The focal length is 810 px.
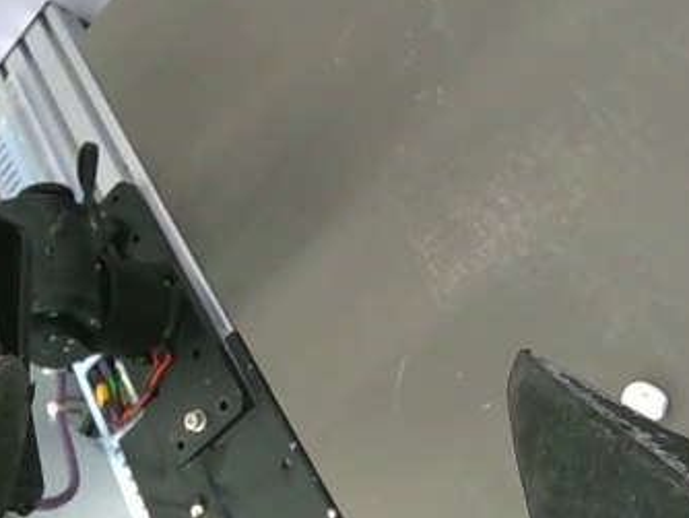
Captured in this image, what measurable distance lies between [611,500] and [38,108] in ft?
2.073

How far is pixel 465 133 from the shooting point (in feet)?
1.449

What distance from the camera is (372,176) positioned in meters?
0.467

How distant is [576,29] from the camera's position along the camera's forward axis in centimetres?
42.0

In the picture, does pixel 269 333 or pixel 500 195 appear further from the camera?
pixel 269 333

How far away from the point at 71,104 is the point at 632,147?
0.428 m

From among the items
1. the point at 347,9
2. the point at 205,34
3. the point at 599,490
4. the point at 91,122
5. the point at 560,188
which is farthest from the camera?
the point at 91,122

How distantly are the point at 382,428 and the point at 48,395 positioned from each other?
270mm

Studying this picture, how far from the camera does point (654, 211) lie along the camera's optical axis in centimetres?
38.3

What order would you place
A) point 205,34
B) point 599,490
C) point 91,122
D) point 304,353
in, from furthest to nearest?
point 91,122, point 205,34, point 304,353, point 599,490

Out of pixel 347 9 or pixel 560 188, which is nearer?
pixel 560 188

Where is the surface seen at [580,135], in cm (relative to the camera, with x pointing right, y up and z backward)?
(11.6, 6.1, -40.9)

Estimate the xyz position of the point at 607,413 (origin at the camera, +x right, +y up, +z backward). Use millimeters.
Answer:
(36, -22, -115)

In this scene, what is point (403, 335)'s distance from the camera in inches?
17.21

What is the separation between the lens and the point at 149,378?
0.513 meters

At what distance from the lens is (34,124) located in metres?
0.645

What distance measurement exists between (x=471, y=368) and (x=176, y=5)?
13.83 inches

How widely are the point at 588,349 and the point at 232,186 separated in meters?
0.248

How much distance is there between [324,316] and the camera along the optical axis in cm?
46.6

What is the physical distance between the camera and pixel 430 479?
0.414 meters

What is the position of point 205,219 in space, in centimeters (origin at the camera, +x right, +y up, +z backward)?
(-9.2, 2.6, -52.9)

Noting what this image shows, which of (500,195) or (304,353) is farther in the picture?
(304,353)

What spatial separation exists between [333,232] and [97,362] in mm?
204
